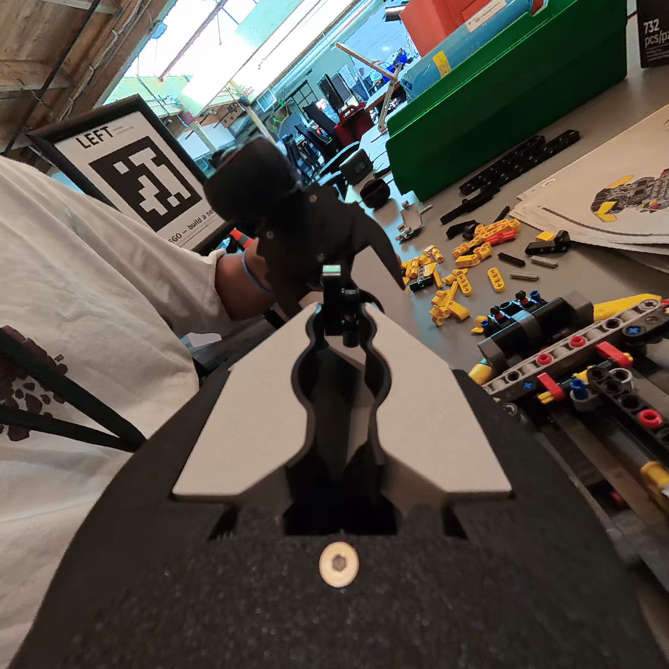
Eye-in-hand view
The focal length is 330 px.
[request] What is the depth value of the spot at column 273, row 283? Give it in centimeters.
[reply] That's 25.0 cm.
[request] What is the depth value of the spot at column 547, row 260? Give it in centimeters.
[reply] That's 24.0 cm.
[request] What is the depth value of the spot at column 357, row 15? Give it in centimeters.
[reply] That's 494.5 cm.
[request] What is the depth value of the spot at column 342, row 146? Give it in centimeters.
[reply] That's 296.9 cm.
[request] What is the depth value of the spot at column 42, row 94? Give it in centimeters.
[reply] That's 410.9 cm.
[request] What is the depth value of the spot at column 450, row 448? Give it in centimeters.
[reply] That's 7.1 cm.
